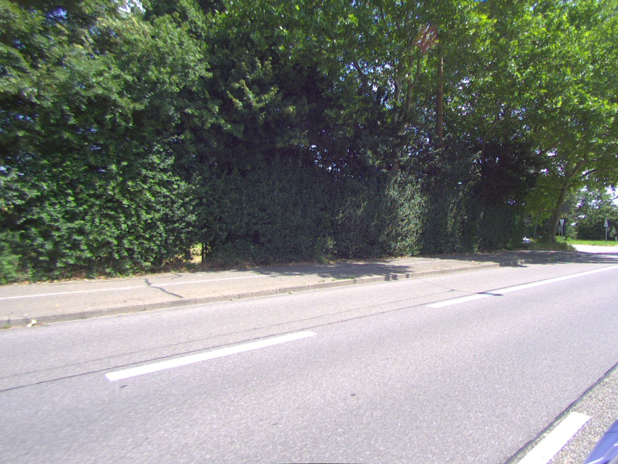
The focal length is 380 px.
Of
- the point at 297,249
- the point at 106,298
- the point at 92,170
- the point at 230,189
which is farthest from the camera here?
the point at 297,249

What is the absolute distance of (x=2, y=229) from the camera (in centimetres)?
917

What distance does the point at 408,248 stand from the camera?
58.8ft

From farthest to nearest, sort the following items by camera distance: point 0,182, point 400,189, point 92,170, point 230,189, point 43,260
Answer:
point 400,189 > point 230,189 > point 92,170 > point 43,260 > point 0,182

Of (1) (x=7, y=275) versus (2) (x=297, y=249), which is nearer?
(1) (x=7, y=275)

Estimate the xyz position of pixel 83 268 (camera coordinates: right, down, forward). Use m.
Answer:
(-5.82, 0.92, 10.15)

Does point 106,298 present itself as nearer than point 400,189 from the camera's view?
Yes

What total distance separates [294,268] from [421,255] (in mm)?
8243

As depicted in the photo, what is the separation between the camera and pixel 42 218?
9287 mm

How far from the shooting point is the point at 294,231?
46.0 ft

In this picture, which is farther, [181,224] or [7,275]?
[181,224]

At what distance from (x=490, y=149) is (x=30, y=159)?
24.3m

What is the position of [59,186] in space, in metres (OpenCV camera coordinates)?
(-6.08, -1.08, 9.57)

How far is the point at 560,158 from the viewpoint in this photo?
2929cm

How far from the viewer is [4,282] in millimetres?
8911

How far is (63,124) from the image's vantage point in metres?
9.67

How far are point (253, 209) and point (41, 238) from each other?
5.81 meters

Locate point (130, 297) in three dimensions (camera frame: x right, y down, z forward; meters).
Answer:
(-3.56, 1.26, 7.81)

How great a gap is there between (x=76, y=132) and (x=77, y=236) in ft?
8.37

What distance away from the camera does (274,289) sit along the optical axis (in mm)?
9351

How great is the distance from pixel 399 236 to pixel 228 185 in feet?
28.2

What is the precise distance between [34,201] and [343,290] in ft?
25.3

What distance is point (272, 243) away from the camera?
13.4 m
